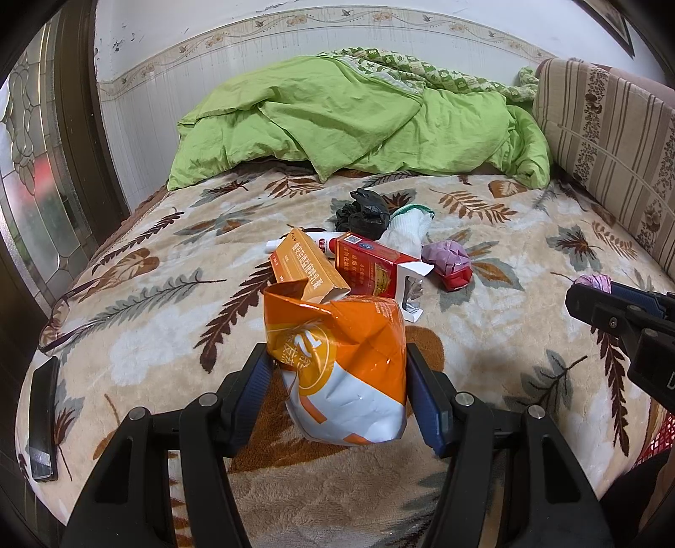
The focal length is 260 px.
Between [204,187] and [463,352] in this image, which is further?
[204,187]

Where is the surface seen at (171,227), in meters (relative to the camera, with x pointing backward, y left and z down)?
(-0.417, 0.317, -0.103)

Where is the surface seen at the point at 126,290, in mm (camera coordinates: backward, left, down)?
(-277, 296, 13)

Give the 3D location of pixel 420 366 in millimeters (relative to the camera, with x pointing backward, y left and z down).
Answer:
(-94, -33, 33)

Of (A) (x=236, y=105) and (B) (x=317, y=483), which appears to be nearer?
(B) (x=317, y=483)

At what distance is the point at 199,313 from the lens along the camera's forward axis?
0.779 ft

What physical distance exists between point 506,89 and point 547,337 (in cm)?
81.9

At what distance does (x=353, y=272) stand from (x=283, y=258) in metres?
0.07

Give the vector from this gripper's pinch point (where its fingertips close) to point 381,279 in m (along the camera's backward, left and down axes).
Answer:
(-0.086, -0.037, -0.036)

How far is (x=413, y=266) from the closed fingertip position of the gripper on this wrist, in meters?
0.10

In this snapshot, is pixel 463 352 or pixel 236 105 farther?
pixel 236 105

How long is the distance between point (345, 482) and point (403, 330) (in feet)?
0.33

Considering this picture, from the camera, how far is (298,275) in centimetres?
23.3

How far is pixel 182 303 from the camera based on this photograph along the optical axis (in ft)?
0.82

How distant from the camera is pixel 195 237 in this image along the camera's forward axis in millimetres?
370

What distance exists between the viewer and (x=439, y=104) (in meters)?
0.54

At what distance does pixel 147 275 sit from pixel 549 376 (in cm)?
47.8

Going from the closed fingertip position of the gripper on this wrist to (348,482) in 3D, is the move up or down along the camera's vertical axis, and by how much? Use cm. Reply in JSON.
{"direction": "down", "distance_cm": 8.2}

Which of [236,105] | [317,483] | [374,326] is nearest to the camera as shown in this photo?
[374,326]

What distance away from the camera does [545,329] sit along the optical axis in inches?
7.34

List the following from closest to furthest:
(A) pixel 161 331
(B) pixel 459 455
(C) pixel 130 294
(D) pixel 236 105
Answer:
(B) pixel 459 455
(A) pixel 161 331
(C) pixel 130 294
(D) pixel 236 105

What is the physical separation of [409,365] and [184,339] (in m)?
0.20

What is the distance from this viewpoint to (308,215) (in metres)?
0.39

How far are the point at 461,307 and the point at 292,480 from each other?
204 millimetres

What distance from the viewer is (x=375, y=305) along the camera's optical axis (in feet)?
0.31

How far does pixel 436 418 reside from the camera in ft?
0.22

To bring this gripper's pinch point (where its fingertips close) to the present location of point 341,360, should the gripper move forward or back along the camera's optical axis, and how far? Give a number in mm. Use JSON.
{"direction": "back", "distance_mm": 48}
